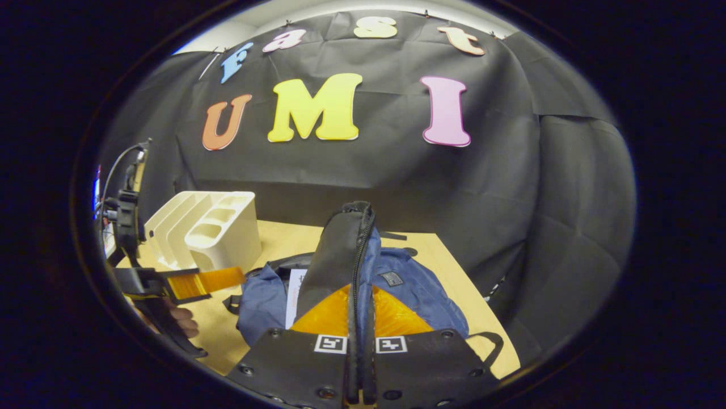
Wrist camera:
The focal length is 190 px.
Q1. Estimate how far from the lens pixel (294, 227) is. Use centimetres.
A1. 69.7 cm

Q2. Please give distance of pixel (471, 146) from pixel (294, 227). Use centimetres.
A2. 72.3 cm

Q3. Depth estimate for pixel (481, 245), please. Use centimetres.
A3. 62.3 cm

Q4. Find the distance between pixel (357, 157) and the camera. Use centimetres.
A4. 58.6 cm

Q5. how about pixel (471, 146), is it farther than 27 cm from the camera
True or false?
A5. True

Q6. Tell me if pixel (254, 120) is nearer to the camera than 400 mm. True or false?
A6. False

